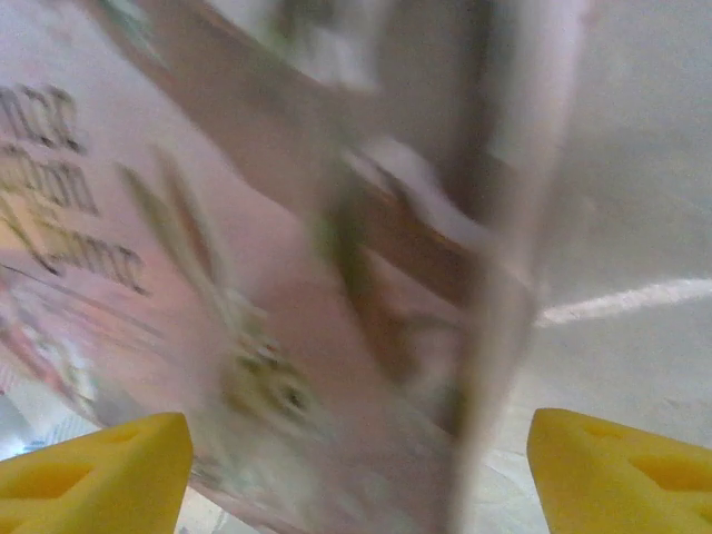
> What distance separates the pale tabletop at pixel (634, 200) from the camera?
10.8 cm, roughly.
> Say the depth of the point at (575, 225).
Maybe 11.8 cm.
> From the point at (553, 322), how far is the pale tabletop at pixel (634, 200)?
It comes to 4.3 cm.
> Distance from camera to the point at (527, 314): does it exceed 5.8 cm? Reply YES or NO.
YES.
